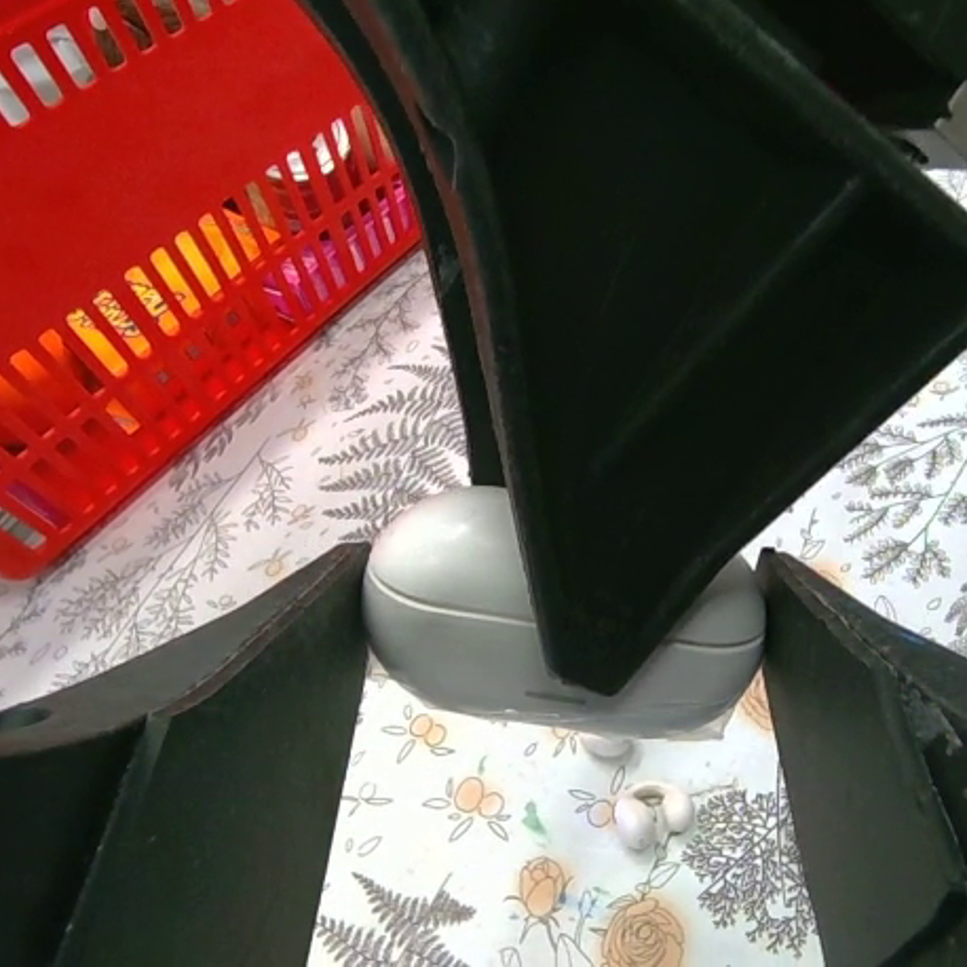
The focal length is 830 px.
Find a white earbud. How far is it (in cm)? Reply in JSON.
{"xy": [655, 809], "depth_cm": 29.8}
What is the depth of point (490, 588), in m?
0.124
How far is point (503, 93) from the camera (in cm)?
7.9
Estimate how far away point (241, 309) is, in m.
0.453
